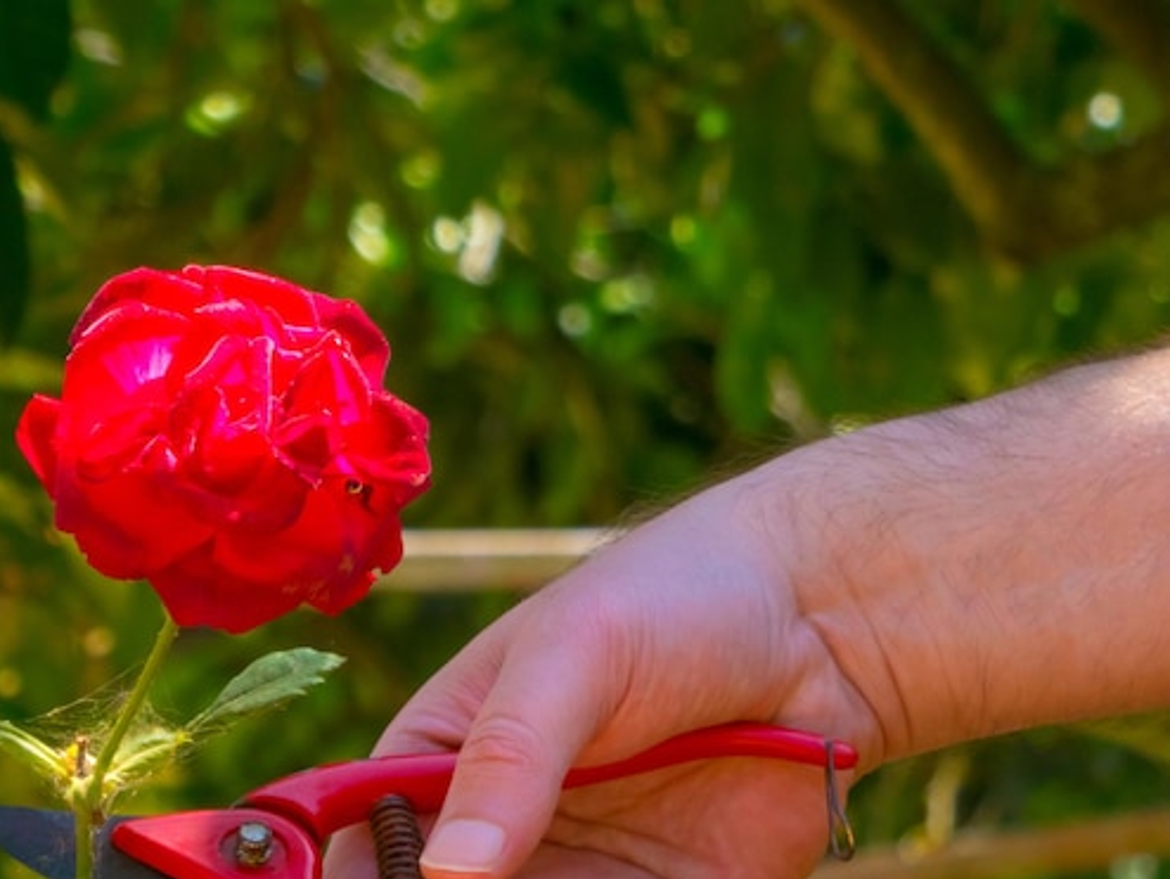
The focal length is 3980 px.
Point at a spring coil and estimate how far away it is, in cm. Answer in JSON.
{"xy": [399, 861], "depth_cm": 93.4}
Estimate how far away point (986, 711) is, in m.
1.073
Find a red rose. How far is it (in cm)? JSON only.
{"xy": [230, 446], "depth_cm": 78.9}
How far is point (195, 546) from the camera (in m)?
0.792
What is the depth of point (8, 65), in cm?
131.7
